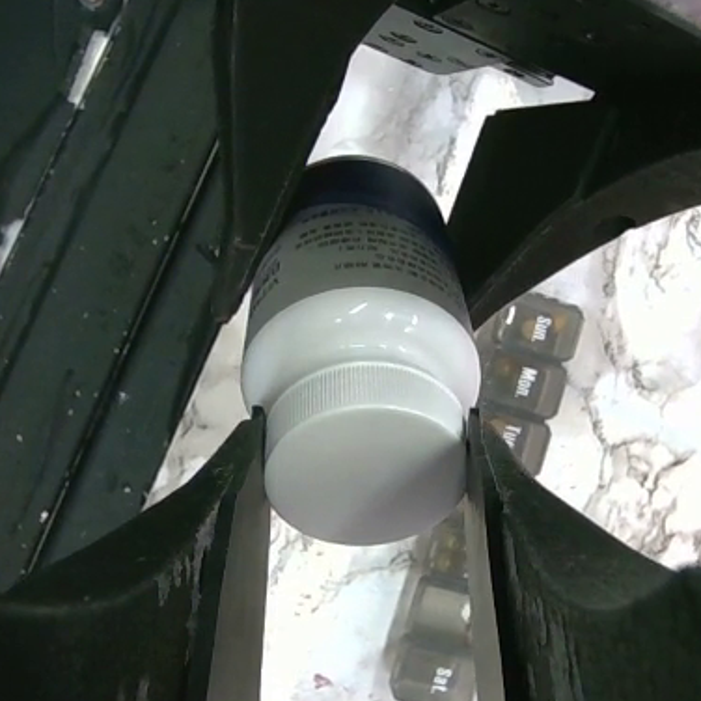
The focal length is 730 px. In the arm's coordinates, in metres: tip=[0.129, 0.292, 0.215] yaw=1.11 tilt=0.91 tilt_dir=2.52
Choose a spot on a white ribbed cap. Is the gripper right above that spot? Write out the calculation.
White ribbed cap: at (366, 435)
Where the gripper would land: (372, 441)
Offset right in the image ≈ -0.004 m
Offset up in the image ≈ 0.004 m
Image right, in the arm's axes = (cos(yaw), sin(yaw)) = (cos(1.11), sin(1.11)) = (0.445, 0.896)
Image up, in the arm's axes = (-sin(yaw), cos(yaw)) = (-0.896, 0.445)
Move = offset right · image right + offset up · image up = -0.004 · (0.445, 0.896) + 0.004 · (-0.896, 0.445) = (-0.005, -0.002) m
New position = tip + move = (0.129, 0.292) + (-0.005, -0.002) = (0.124, 0.290) m
Distance to move = √((-0.005)² + (-0.002)²) = 0.005 m
Lined up (within 0.02 m)? 0.005 < 0.02, so yes
